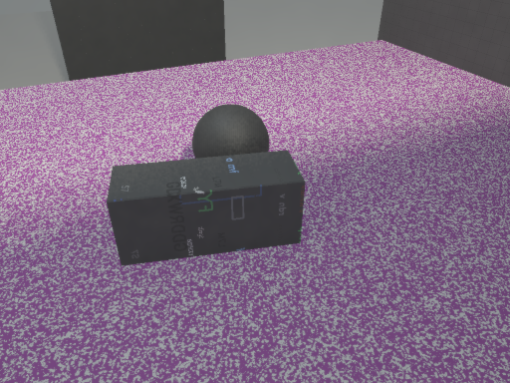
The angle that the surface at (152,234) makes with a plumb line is 0 degrees.
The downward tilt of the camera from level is 34 degrees.
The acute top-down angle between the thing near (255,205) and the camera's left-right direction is 11 degrees.
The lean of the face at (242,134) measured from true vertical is 38 degrees.
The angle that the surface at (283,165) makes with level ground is 0 degrees.
